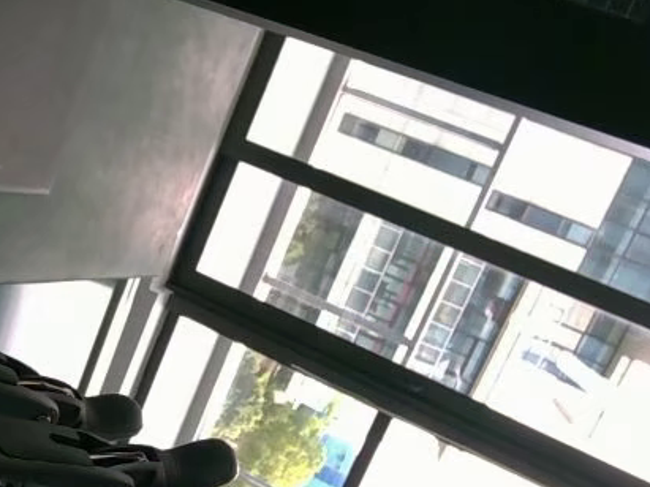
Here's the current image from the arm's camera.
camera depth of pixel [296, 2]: 372 mm
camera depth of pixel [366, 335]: 2203 mm
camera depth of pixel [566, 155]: 2172 mm
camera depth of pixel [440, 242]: 2196 mm
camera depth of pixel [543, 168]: 2178 mm
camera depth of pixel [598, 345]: 2101 mm
